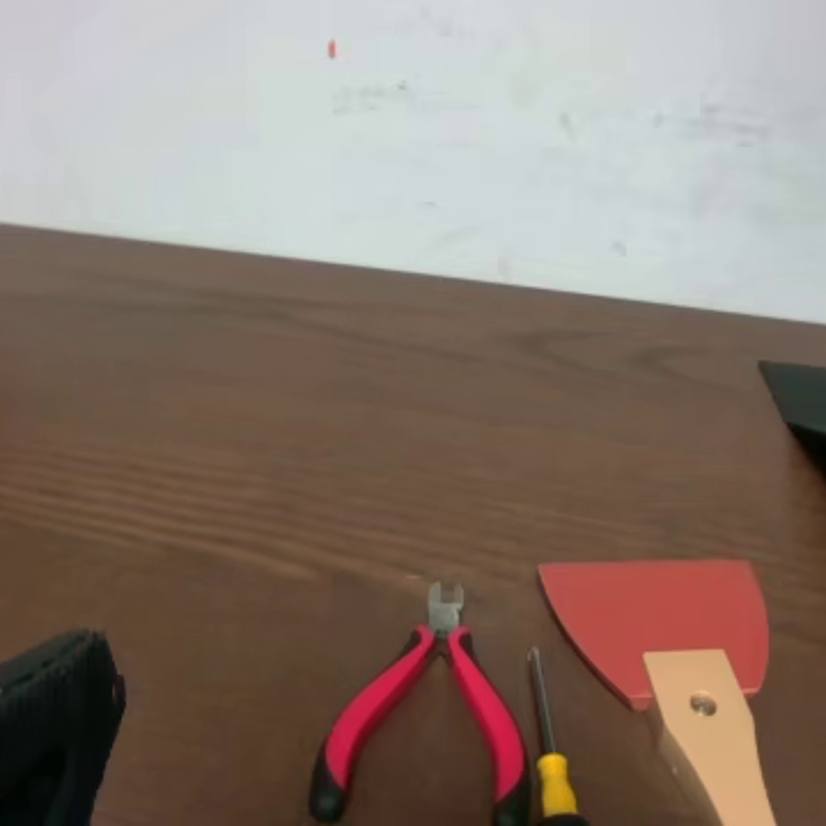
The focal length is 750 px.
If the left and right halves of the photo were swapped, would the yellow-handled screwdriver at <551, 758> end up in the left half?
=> yes
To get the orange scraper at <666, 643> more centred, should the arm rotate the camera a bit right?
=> yes
